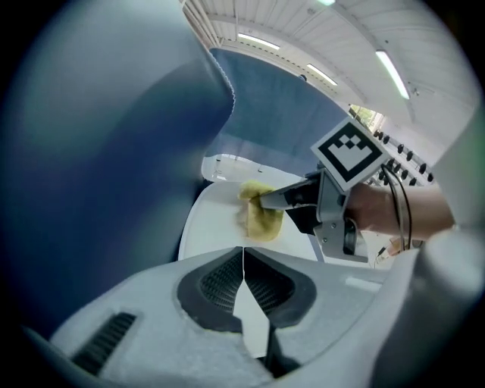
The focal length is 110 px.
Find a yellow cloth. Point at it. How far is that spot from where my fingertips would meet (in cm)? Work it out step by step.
Where the fingertips would meet: pixel (250, 245), depth ≈ 11.0 cm
Yellow cloth: pixel (263, 223), depth ≈ 20.4 cm
Forward = object depth - fingertip depth = 20.4 - 11.0 = 9.4 cm
Right of the fingertips ≈ 3.0 cm
Down from the fingertips ≈ 0.3 cm
Distance = √(forward² + right² + down²) = √(9.4² + 3.0² + 0.3²) = 9.9 cm
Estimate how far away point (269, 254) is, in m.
0.087
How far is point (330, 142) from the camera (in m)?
0.102
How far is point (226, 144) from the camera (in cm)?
38.1
